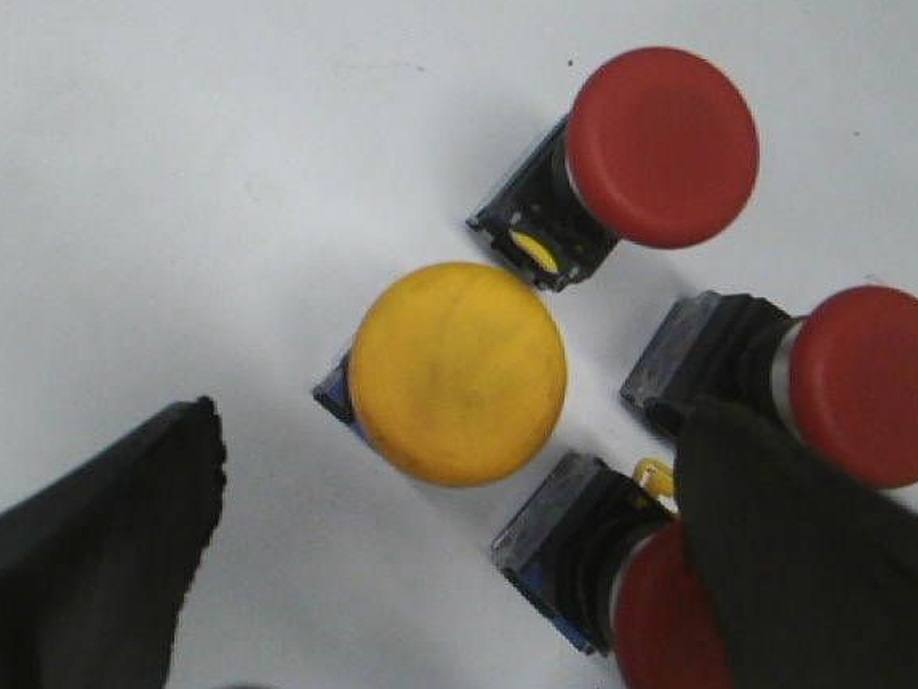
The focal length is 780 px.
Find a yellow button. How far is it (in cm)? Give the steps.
Location: (458, 360)
Opposite edges: (457, 262), (457, 485)
Size in pixels = 485 - 262 = 223 px
Real size ≈ 3.8 cm
Distance from the camera = focal length × real size / size in pixels = 780 × 3.8 / 223 = 13.3 cm
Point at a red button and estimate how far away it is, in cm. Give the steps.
Location: (661, 128)
Opposite edges: (662, 48), (662, 246)
Size in pixels = 246 - 48 = 198 px
Real size ≈ 3.8 cm
Distance from the camera = focal length × real size / size in pixels = 780 × 3.8 / 198 = 15.0 cm
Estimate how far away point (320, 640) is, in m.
0.193
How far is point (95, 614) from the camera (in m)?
0.081
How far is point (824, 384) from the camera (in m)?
0.148
